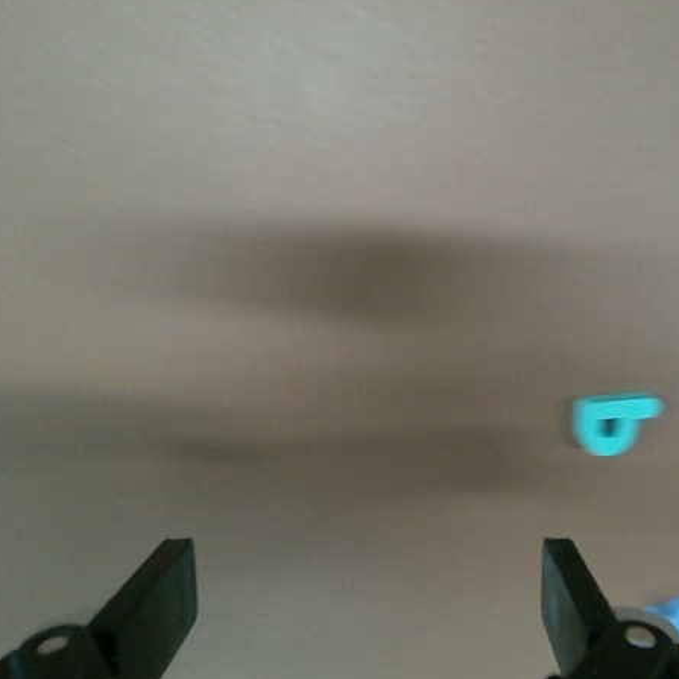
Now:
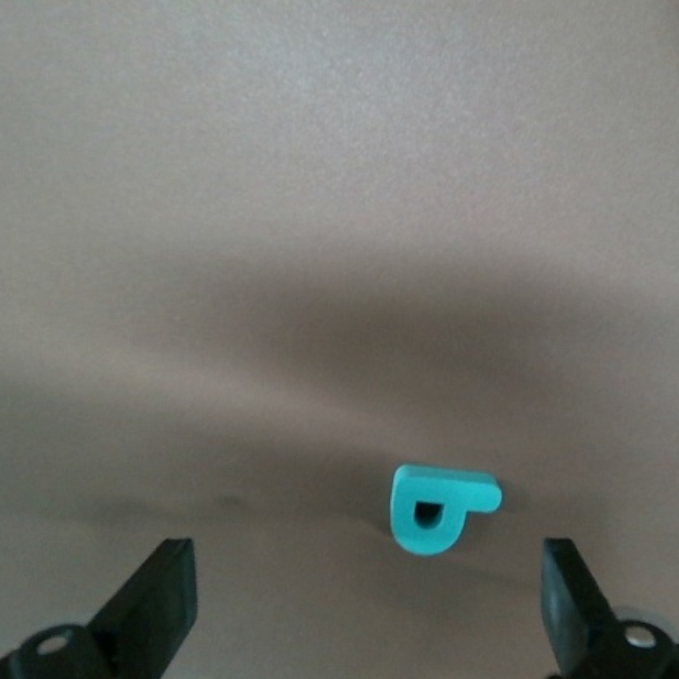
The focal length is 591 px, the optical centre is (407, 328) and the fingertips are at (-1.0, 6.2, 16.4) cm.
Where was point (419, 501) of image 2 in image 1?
[600, 419]
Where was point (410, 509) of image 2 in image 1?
[595, 426]
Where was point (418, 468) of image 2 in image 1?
[595, 397]
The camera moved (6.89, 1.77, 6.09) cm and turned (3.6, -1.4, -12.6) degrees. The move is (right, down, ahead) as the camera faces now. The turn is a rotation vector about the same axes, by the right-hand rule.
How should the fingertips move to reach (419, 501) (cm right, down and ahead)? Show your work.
In image 1: (600, 419)
Lens distortion: small
Corrected for the turn = (600, 419) rotated by (-3.6, 1.4, 12.6) degrees = (590, 501)
Disparity in x = 590 − 419 = 171 px
Pixels from centre = 590 − 407 = 183 px
Depth = (focal length × move right − pixels from centre × move ahead) ÷ disparity = (591 × 6.89 − 183 × 6.09) ÷ 171 = (4071.99 − 1114.47) ÷ 171 = 2957.52 ÷ 171 = 17.3 cm
Right of the camera = (x − centre x) × depth ÷ focal length = (419 − 407) × 17.3 ÷ 591 = 0.4 cm
Down from the camera = (y − centre y) × depth ÷ focal length = (501 − 328) × 17.3 ÷ 591 = 5.1 cm
Offset = (right, down, depth) − fingertips = (0.4, 5.1, 17.3) − (-1.0, 6.2, 16.4) = (1.4, -1.1, 0.9) cm
Between the fingers? maybe
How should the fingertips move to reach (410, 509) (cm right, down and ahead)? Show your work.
In image 1: (595, 426)
Lens distortion: small
Corrected for the turn = (595, 426) rotated by (-3.6, 1.4, 12.6) degrees = (583, 507)
Disparity in x = 583 − 410 = 173 px
Pixels from centre = 583 − 407 = 176 px
Depth = (focal length × move right − pixels from centre × move ahead) ÷ disparity = (591 × 6.89 − 176 × 6.09) ÷ 173 = (4071.99 − 1071.84) ÷ 173 = 3000.15 ÷ 173 = 17.3 cm
Right of the camera = (x − centre x) × depth ÷ focal length = (410 − 407) × 17.3 ÷ 591 = 0.1 cm
Down from the camera = (y − centre y) × depth ÷ focal length = (509 − 328) × 17.3 ÷ 591 = 5.3 cm
Offset = (right, down, depth) − fingertips = (0.1, 5.3, 17.3) − (-1.0, 6.2, 16.4) = (1.1, -0.9, 0.9) cm
Between the fingers? maybe
